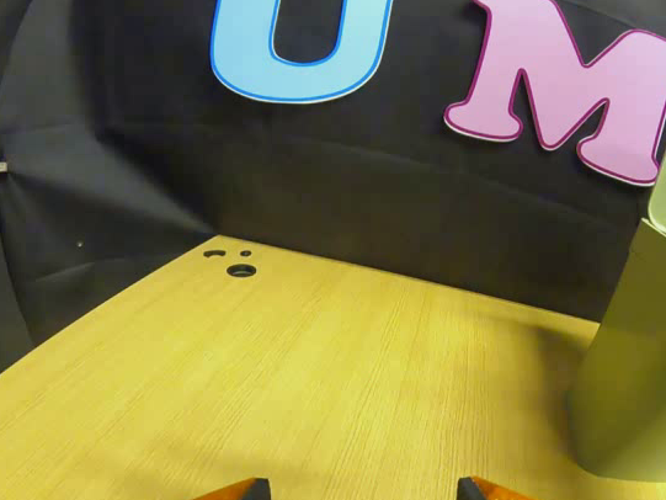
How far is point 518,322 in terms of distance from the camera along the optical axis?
2.139 feet

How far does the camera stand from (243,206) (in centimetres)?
74.7

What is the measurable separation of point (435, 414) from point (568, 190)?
1.427ft

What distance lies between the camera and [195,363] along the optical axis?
451 millimetres

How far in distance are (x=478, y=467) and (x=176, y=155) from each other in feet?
2.468

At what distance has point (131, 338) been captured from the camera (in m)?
0.483

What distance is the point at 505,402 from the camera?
17.18 inches

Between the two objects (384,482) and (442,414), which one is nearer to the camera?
(384,482)

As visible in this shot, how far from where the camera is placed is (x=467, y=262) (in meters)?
0.669

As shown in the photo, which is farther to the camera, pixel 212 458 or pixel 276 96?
pixel 276 96

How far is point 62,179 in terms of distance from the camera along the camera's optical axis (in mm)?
655

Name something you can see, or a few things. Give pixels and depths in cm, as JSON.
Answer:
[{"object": "table", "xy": [310, 400], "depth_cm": 41.4}]

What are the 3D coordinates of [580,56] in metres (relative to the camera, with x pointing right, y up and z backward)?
(0.349, 0.350, -0.435)

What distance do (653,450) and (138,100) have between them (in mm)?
989

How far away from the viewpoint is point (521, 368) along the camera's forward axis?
51.1 cm

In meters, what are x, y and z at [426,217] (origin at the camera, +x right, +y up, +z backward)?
(0.156, 0.065, -0.651)

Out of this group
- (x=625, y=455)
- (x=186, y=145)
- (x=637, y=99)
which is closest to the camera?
(x=625, y=455)

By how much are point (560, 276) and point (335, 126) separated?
1.564ft
